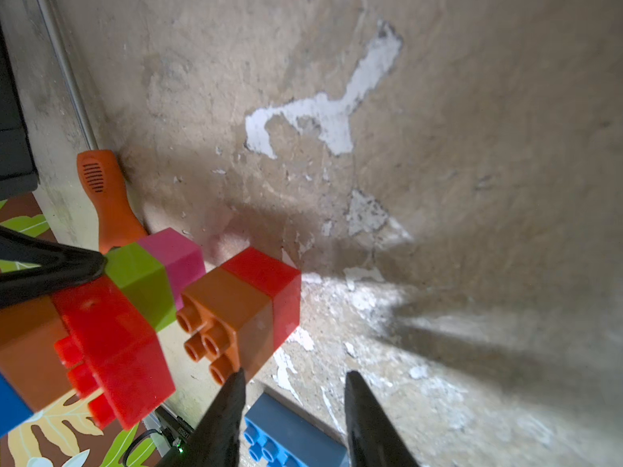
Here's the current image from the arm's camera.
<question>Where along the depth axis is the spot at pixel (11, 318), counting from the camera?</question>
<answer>Looks like 8.9 centimetres.</answer>
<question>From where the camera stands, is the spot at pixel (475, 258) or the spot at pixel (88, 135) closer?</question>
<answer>The spot at pixel (475, 258) is nearer the lens.</answer>
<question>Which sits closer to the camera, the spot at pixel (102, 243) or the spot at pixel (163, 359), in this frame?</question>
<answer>The spot at pixel (163, 359) is the nearer one.</answer>
